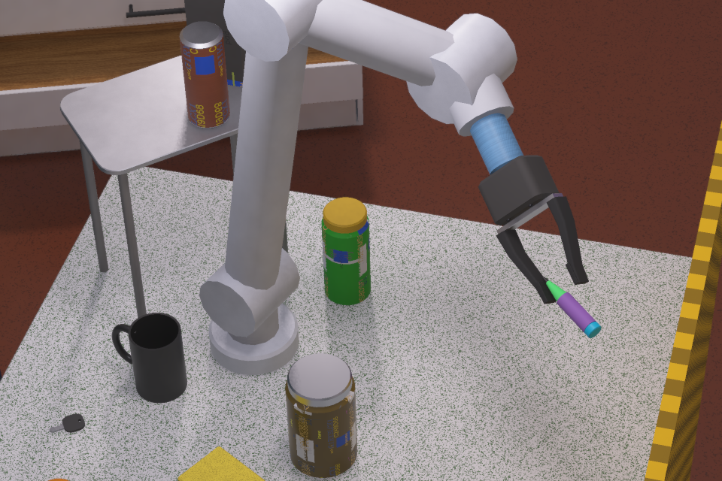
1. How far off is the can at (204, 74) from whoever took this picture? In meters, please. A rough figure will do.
2.4
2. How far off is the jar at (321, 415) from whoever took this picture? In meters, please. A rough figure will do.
2.4
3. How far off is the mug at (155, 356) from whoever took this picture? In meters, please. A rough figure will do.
2.5
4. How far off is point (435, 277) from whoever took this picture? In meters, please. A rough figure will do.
2.7
